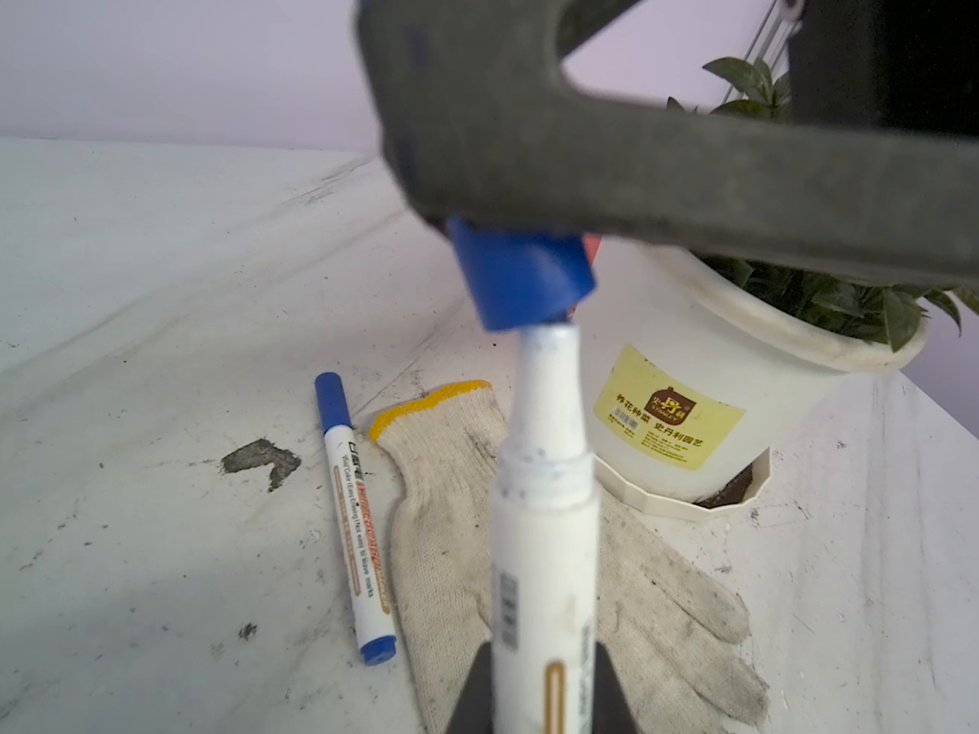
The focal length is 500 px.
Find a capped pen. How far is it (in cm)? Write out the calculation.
Position in the image: (355, 521)
Edges: (323, 373), (381, 662)
Size in the image = sqrt((381 - 323)^2 + (662 - 373)^2) = 295 px
Actual size ≈ 13.8 cm
Depth = focal length * actual size / size in the image = 500 * 13.8 / 295 = 23.4 cm
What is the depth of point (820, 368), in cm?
19.5
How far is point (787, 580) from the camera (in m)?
0.294
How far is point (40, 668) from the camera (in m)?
0.166
